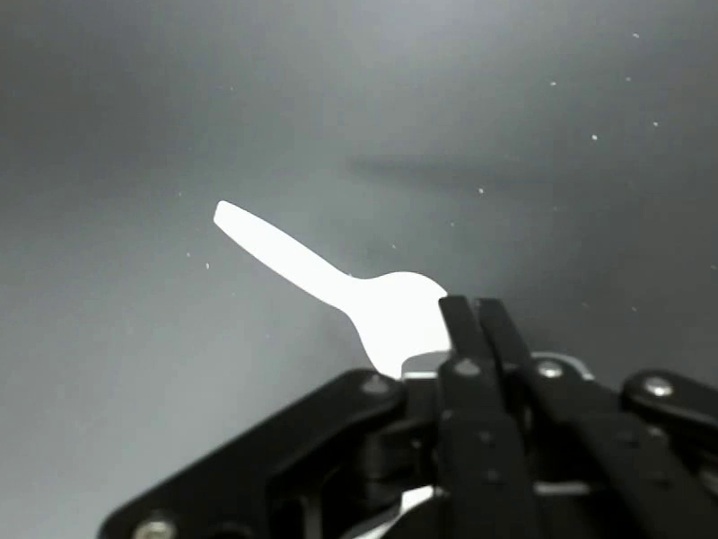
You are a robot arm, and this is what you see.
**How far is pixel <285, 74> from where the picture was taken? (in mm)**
about 338 mm

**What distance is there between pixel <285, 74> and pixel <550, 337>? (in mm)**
about 190 mm

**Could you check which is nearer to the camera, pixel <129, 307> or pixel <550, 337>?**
pixel <550, 337>

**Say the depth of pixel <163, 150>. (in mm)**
about 367 mm

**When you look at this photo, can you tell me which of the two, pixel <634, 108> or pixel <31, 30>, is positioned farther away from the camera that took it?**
pixel <31, 30>

